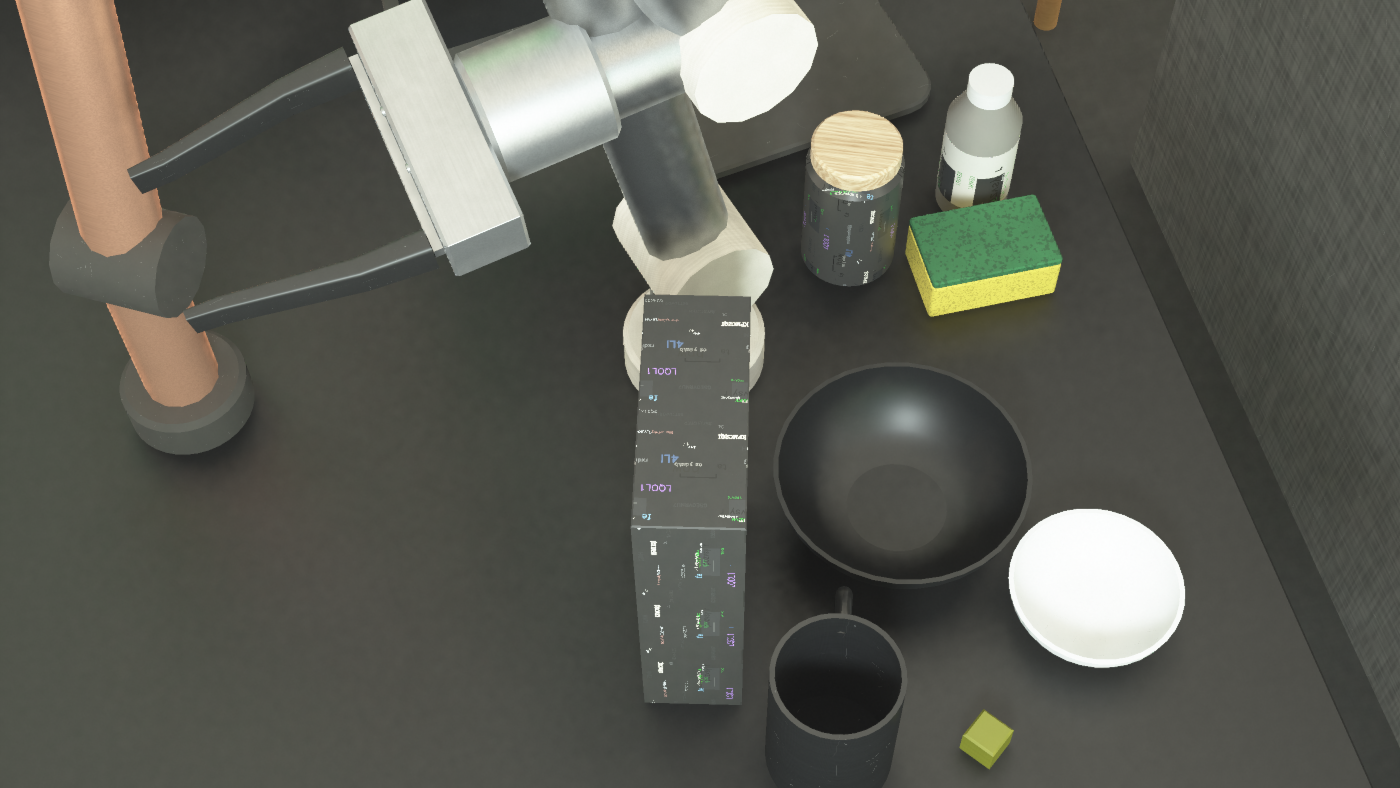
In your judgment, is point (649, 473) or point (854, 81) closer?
point (649, 473)

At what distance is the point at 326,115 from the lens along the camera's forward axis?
1.397 metres

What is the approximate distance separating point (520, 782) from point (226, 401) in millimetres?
320

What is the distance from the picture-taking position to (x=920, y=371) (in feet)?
3.963

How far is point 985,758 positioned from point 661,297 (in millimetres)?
334

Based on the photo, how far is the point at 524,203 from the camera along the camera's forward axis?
1349mm

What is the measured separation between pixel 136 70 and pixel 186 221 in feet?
1.217

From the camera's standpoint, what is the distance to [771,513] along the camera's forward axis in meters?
1.207

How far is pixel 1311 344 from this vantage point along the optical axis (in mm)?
1785

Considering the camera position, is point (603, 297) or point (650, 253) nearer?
point (650, 253)

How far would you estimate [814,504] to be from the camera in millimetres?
1197

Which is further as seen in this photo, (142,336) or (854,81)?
(854,81)

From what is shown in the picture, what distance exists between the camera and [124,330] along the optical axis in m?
1.149

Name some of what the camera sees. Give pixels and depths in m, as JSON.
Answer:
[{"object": "sponge", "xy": [982, 255], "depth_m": 1.271}, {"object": "jar", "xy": [852, 198], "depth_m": 1.221}]

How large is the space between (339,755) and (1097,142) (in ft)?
4.436

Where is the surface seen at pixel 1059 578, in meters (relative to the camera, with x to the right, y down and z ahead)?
(0.225, 0.115, 1.175)

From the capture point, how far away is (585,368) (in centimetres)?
127.0

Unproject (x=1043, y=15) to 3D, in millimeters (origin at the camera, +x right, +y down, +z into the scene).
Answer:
(412, -454, 2254)
